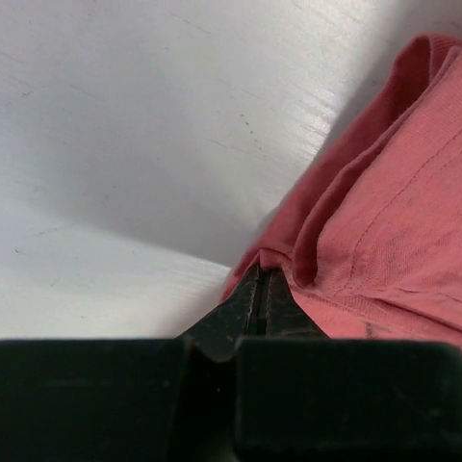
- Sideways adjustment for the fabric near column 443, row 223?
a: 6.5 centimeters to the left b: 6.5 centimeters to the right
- b: 6.5 centimeters to the right
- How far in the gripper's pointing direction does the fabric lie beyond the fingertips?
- 0.9 centimeters
